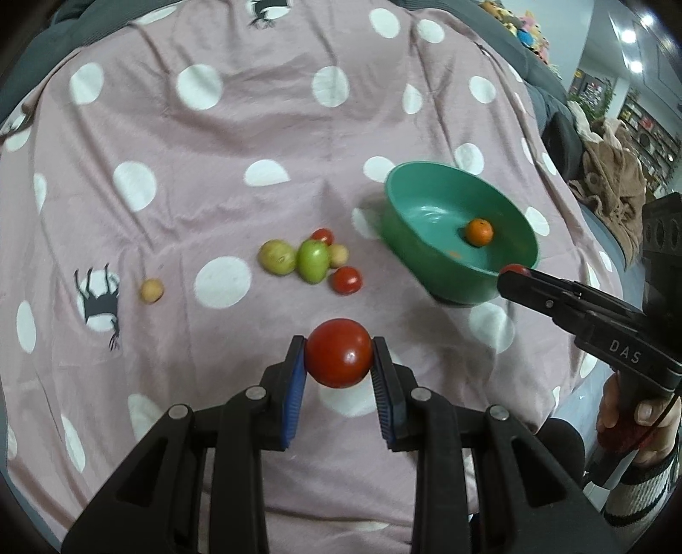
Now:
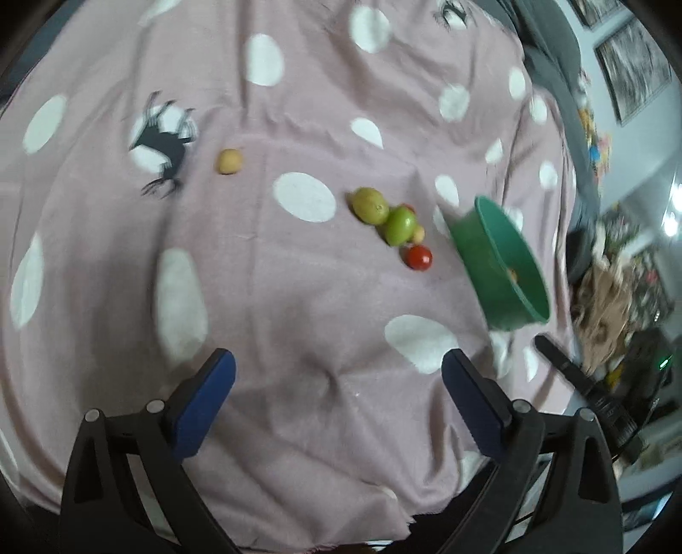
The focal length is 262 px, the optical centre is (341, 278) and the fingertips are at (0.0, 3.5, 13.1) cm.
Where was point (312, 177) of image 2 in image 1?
[224, 257]
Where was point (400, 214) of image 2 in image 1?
[305, 251]
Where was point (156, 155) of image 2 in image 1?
[104, 316]
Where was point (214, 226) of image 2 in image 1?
[160, 354]
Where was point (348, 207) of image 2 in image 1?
[262, 268]
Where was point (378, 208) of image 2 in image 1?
[282, 259]
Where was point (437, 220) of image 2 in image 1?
[359, 225]
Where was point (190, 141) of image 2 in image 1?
[118, 292]
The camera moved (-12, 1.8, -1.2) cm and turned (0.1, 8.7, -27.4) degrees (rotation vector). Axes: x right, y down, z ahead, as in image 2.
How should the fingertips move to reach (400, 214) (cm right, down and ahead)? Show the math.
Match in image 1: (305, 251)
Lens distortion: small
Corrected for the turn = (305, 251) rotated by (-0.1, -8.7, 27.4) degrees = (282, 227)
Parallax in x = 282 - 400 = -118 px
Pixels from centre = 282 - 341 = -59 px
Depth = (focal length * move right - pixels from centre * move ahead) / parallax = (262 * (-12) - (-59) * (-1.2)) / (-118) = (-3144 - 70.8) / (-118) = -3214.8 / (-118) = 27.2 cm
Right of the camera: about 6.4 cm
Down from the camera: about -6.9 cm
From the fingertips = (right, down, depth) - fingertips = (6.4, -6.9, 27.2) - (0.0, 3.5, 13.1) = (6.4, -10.4, 14.1) cm
If I closed now, would that point be between the fingertips? no
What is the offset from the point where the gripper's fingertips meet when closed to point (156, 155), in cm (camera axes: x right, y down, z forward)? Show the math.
Match in image 1: (104, 316)
Lens distortion: too large to triangulate
Estimated depth: about 17.0 cm
Right of the camera: about -16.4 cm
Down from the camera: about -10.9 cm
From the fingertips = (right, down, depth) - fingertips = (-16.4, -10.9, 17.0) - (0.0, 3.5, 13.1) = (-16.4, -14.4, 3.9) cm
If I closed now, would that point be between the fingertips? no
